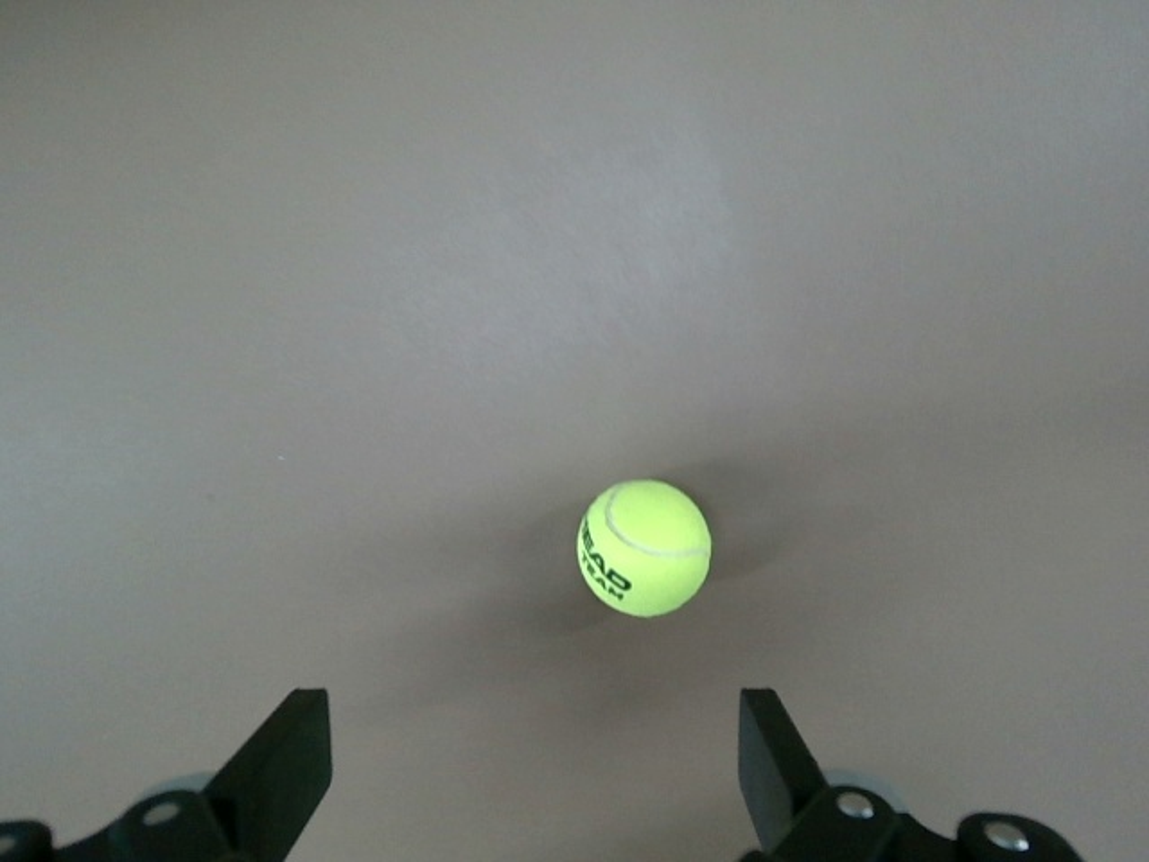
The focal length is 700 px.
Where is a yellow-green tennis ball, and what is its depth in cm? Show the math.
Location: (643, 537)
Opposite edges: (644, 480), (644, 616)
Size in pixels = 616 - 480 = 136 px
True size ≈ 6.4 cm
Depth = focal length * true size / size in pixels = 700 * 6.4 / 136 = 32.9 cm
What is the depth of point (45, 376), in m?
0.377
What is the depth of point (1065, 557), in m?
0.370
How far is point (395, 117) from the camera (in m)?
0.358
